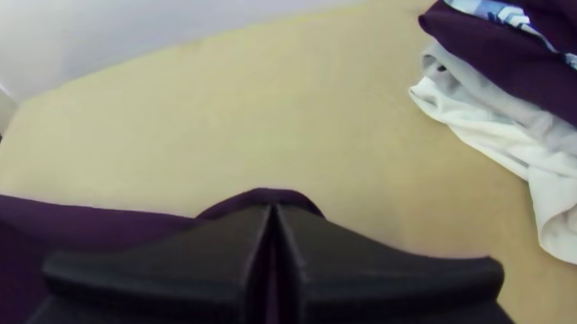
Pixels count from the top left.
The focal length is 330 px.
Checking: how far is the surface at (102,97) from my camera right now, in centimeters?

45.7

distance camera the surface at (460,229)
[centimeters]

20.4

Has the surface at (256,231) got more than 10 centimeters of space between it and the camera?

No.

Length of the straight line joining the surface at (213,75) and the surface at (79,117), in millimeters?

266

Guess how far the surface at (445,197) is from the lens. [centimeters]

21.9

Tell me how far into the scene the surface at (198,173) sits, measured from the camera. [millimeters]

309

